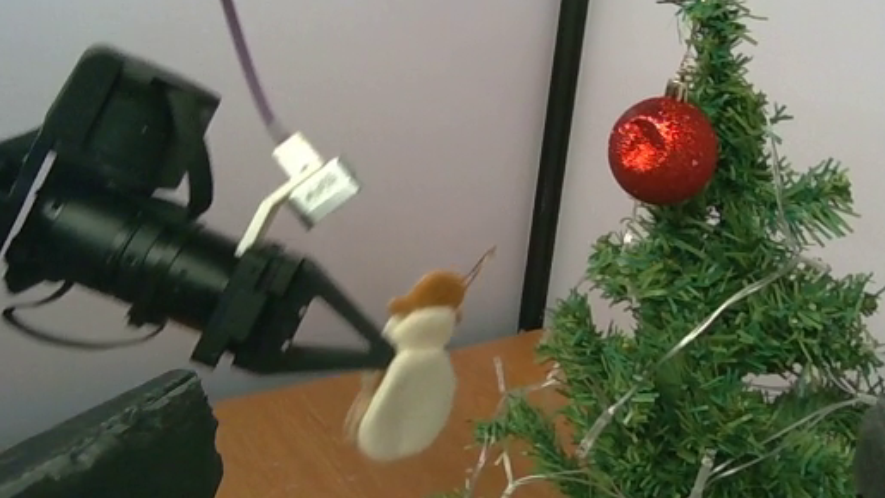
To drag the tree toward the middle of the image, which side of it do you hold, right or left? left
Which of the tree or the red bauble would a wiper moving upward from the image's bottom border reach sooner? the tree
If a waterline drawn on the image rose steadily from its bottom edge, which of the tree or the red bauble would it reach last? the red bauble
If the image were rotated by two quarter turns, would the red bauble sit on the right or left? left
